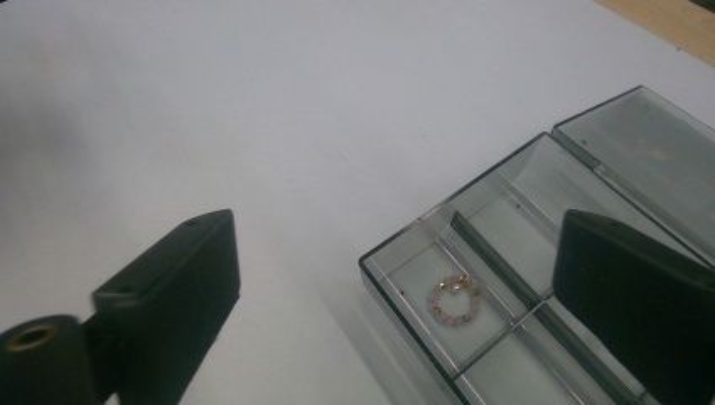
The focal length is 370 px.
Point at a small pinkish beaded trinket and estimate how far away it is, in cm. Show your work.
Pixel: (456, 282)
Edges: (454, 275), (454, 326)
Size in the image = 326 - 275 = 51 px
Physical size ≈ 2.6 cm
Distance from the camera = focal length × physical size / size in the image = 370 × 2.6 / 51 = 18.9 cm
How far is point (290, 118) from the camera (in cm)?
26.4
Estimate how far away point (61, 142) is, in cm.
26.0
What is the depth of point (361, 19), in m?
0.318
